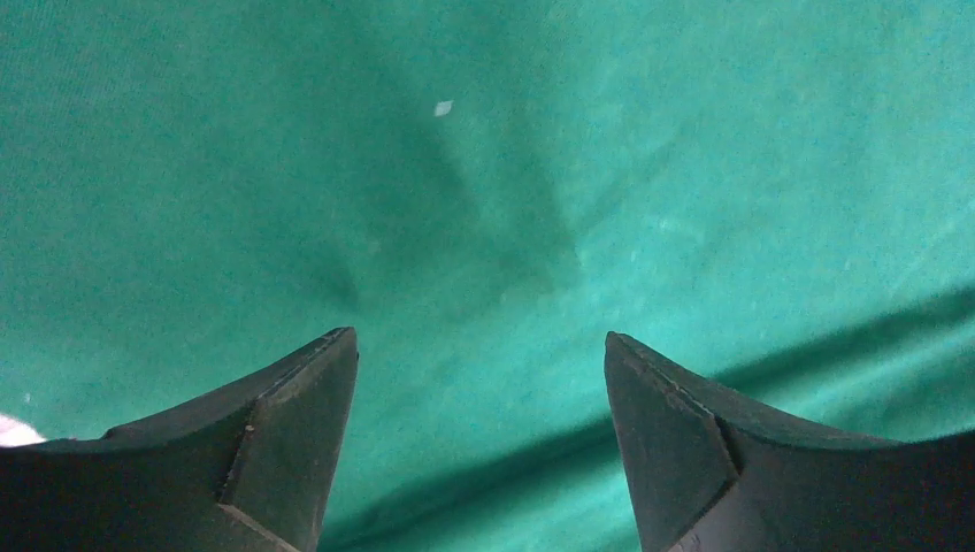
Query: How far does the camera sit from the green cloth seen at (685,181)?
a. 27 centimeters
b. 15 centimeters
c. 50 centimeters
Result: b
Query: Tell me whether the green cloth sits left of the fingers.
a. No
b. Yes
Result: a
